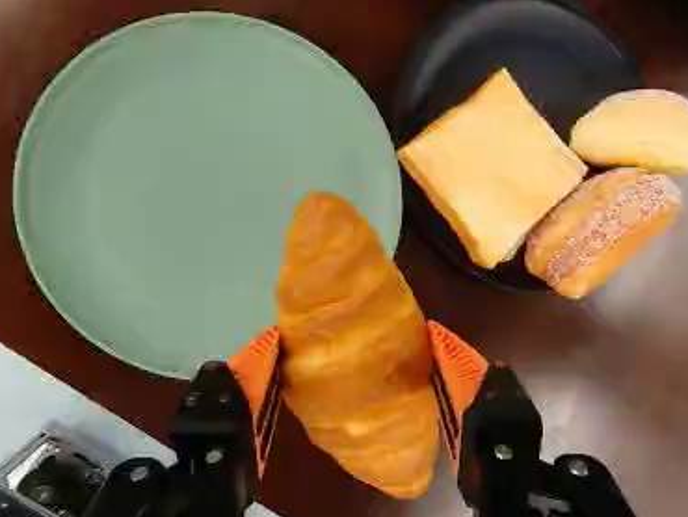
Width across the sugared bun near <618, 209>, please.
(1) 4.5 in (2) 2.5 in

(2)

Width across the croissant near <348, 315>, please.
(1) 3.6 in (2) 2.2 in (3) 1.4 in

(2)

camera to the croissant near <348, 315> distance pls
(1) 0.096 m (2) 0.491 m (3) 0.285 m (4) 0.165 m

(4)

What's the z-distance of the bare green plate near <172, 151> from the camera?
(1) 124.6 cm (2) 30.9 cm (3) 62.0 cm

(2)

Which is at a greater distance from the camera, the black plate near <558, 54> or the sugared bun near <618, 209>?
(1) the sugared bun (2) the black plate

(2)

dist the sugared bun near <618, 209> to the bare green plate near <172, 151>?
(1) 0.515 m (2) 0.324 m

(2)

